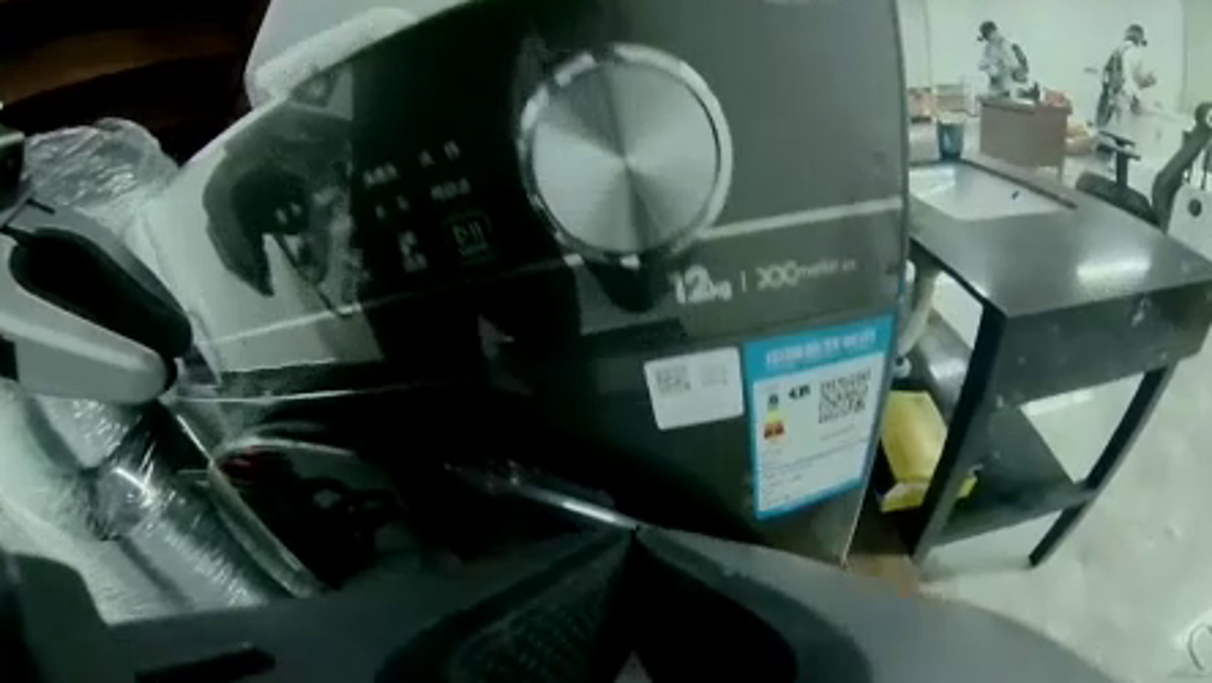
- Determine the physical width of the silver dial.
- The silver dial: about 6.1cm.
- Tell me how far into the scene the dark grey washing machine sits, measured from the camera.
- That's 14.7cm.
- ok so the blue-and-white label and the silver dial, which one is further away from the camera in this shot
- The blue-and-white label is deeper.
